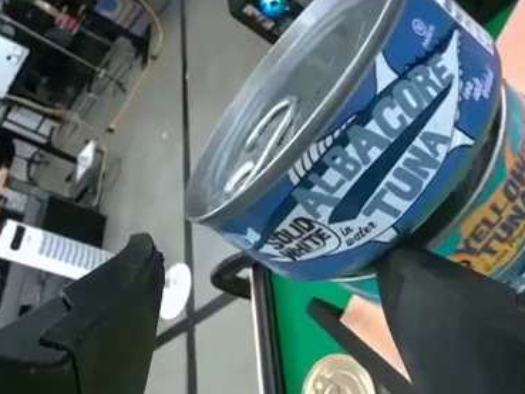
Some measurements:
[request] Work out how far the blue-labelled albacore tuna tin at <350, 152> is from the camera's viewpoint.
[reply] Estimated at 9.6cm.
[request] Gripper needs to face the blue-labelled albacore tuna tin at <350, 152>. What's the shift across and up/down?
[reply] Go 1.6cm to the right and 2.8cm up.
